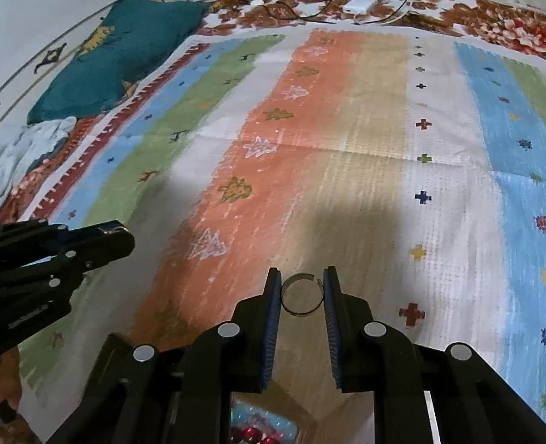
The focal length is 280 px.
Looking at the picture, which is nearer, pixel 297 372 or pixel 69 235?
pixel 69 235

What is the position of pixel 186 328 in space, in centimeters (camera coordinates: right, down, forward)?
(-7.6, 9.1, 22.0)

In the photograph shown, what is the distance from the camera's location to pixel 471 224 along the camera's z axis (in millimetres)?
206

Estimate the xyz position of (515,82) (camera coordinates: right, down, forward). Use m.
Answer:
(0.427, -0.251, 0.308)

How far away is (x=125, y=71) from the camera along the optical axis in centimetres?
55.4

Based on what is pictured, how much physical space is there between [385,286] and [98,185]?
1.378 feet

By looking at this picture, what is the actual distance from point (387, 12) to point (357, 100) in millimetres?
455

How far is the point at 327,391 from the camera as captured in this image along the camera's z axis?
0.551ft

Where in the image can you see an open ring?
(302, 294)

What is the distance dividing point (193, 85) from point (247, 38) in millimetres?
233

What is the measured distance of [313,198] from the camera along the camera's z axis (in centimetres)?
26.9

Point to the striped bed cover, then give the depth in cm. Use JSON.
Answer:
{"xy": [398, 169], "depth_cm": 26.2}

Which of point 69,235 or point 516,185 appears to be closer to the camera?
point 69,235

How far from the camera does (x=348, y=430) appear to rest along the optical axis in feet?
0.48

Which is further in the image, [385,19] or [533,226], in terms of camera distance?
[385,19]

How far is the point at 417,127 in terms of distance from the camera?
0.29 meters

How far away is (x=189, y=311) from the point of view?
229 millimetres

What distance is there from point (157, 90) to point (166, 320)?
51.2 centimetres

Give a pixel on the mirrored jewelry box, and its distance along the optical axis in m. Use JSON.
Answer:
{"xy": [262, 441], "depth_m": 0.142}

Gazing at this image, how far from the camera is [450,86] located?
1.072 ft
